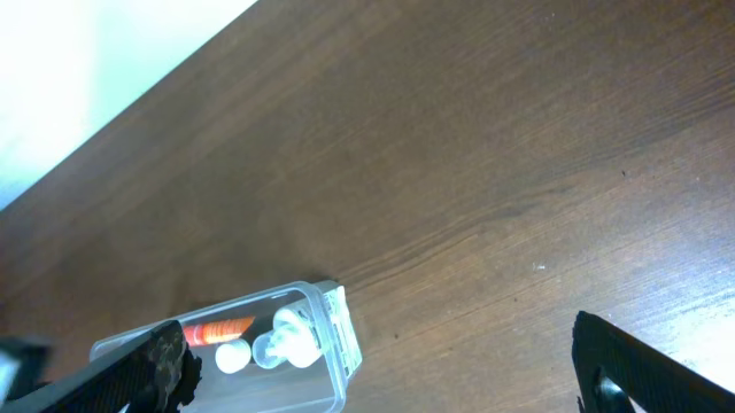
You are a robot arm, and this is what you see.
The orange tube: nearer than 70 cm to the end effector's fingertips?
Answer:
yes
How far left/right must the TCP travel to sit in line with the container at [284, 389]?
Answer:
left 10.5 cm
Which way, up or down in its own camera frame, should the end effector shift to point directly at the container at [284, 389]?
Answer:
down
Depth to the container at [284, 389], please.
Answer:
about 48.0 cm
